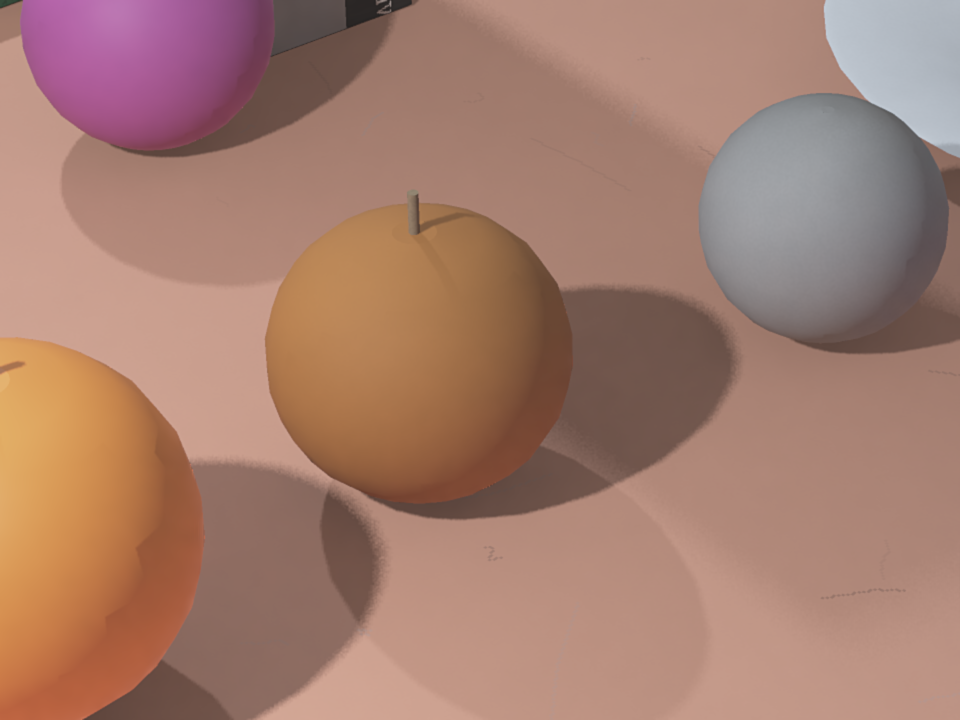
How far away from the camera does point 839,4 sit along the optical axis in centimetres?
90.6

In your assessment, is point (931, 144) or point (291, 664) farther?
point (931, 144)

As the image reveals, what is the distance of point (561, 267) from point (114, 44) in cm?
12.7

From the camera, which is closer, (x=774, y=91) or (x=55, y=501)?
(x=55, y=501)

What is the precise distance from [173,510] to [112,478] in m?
0.017

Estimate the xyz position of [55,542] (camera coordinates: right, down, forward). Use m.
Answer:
(-0.082, 0.035, 0.636)

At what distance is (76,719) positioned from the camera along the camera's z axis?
666 millimetres

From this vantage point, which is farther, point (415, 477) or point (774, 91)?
point (774, 91)

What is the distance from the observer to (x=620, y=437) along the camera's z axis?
2.507 ft

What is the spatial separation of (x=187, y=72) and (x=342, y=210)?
0.175 feet

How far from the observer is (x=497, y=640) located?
2.308 feet

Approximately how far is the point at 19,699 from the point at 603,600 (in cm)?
13.6

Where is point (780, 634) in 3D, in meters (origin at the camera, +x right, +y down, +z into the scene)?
(0.064, 0.059, 0.703)

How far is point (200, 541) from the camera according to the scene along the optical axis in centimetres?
67.2

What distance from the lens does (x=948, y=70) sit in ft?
2.908

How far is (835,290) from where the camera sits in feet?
2.498

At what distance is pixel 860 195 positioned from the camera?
0.756 metres
